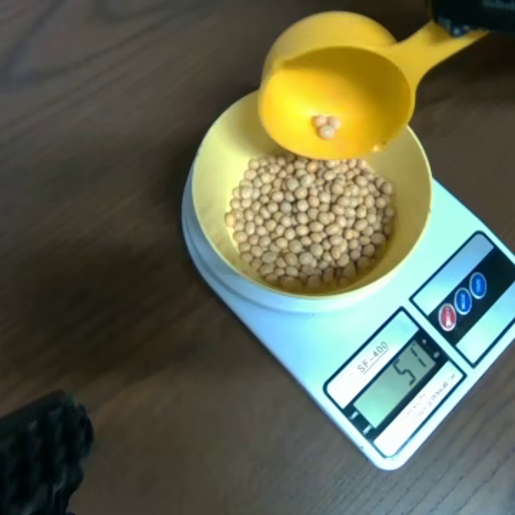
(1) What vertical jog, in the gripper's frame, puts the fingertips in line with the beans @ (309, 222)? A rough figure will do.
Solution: The TCP, moving up or down in the gripper's own frame to center on the beans @ (309, 222), needs to go 3cm down.
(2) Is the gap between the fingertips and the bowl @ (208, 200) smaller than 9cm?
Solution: no
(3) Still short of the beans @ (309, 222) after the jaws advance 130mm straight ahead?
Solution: yes
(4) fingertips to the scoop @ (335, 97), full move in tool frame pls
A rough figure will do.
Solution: It's 1cm right, 5cm up and 15cm forward in the gripper's frame.
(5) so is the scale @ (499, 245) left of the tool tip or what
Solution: no
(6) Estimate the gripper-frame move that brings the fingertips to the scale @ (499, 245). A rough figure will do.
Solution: It's 12cm right, 5cm down and 20cm forward.
